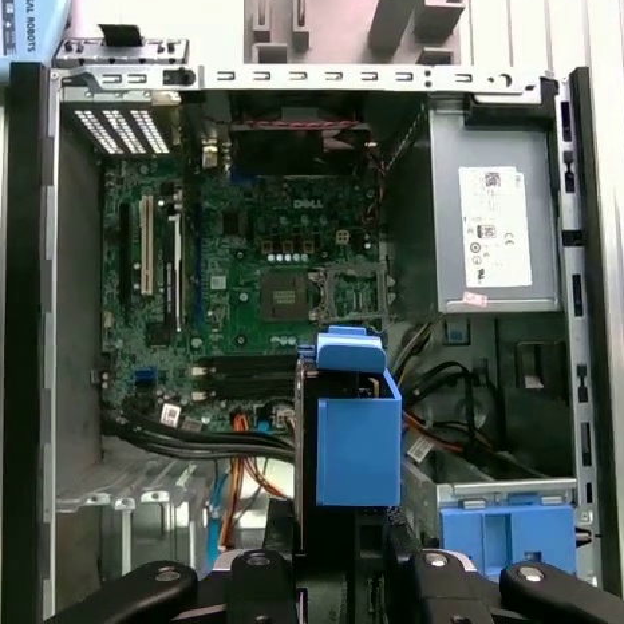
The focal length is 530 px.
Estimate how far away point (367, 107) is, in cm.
34.7
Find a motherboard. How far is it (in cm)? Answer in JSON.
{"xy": [229, 265], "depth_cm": 46.6}
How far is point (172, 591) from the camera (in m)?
0.098
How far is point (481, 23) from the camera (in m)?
0.518
